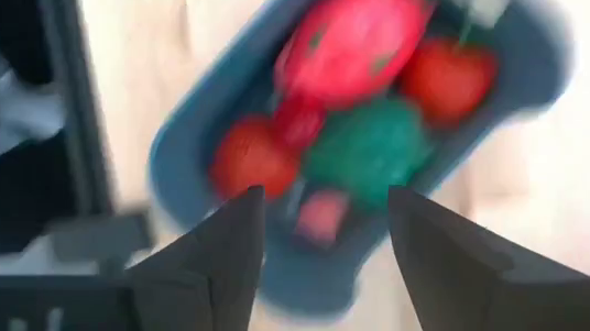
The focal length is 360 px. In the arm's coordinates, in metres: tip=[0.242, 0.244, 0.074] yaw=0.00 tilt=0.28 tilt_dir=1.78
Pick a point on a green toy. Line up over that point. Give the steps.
Green toy: pixel (368, 154)
Where the gripper would land: (327, 163)
Gap right in the picture ≈ 0.018 m
Gap up in the picture ≈ 0.005 m
Picture right, in the arm's axes = (cos(yaw), sin(yaw)) = (cos(0.00), sin(0.00)) = (1.000, 0.000)
Picture up, in the arm's axes = (-sin(yaw), cos(yaw)) = (0.000, 1.000)
Move = gap right × picture right + gap up × picture up = 0.018 × (1.000, 0.000) + 0.005 × (0.000, 1.000) = (0.018, 0.005) m
Goal = tip + move = (0.242, 0.244) + (0.018, 0.005) = (0.260, 0.249) m
Distance to move = √(0.018² + 0.005²) = 0.019 m
Already lined up (within 0.02 m)? 0.019 < 0.02, so yes
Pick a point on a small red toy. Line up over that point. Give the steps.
Small red toy: pixel (350, 46)
Where the gripper would land: (327, 163)
Gap right in the picture ≈ 0.008 m
Gap up in the picture ≈ 0.052 m
Picture right, in the arm's axes = (cos(yaw), sin(yaw)) = (cos(0.00), sin(0.00)) = (1.000, 0.000)
Picture up, in the arm's axes = (-sin(yaw), cos(yaw)) = (0.000, 1.000)
Move = gap right × picture right + gap up × picture up = 0.008 × (1.000, 0.000) + 0.052 × (0.000, 1.000) = (0.008, 0.052) m
Goal = tip + move = (0.242, 0.244) + (0.008, 0.052) = (0.250, 0.296) m
Distance to move = √(0.008² + 0.052²) = 0.053 m
Already lined up (within 0.02 m)? 0.053 ≥ 0.02, so no
